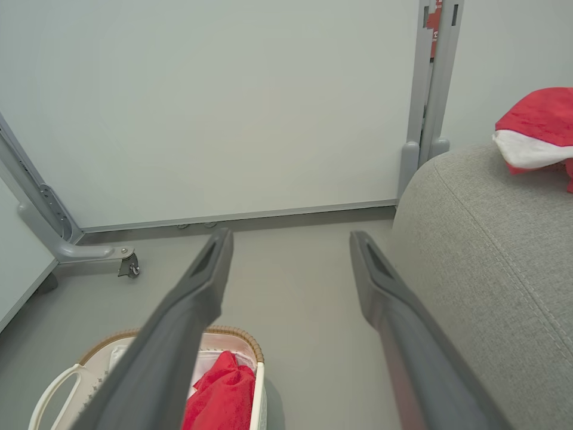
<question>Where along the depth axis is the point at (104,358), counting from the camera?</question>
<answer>Looking through the camera, the point at (104,358) is about 46.6 centimetres away.</answer>
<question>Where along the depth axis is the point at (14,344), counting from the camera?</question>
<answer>Looking through the camera, the point at (14,344) is about 67.6 centimetres away.</answer>
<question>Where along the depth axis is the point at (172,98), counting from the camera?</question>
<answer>Looking through the camera, the point at (172,98) is about 65.6 centimetres away.</answer>
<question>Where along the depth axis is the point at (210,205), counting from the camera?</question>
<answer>Looking through the camera, the point at (210,205) is about 83.1 centimetres away.</answer>
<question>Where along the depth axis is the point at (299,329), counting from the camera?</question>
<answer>Looking through the camera, the point at (299,329) is about 60.9 centimetres away.</answer>
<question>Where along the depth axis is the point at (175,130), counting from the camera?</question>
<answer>Looking through the camera, the point at (175,130) is about 70.1 centimetres away.</answer>
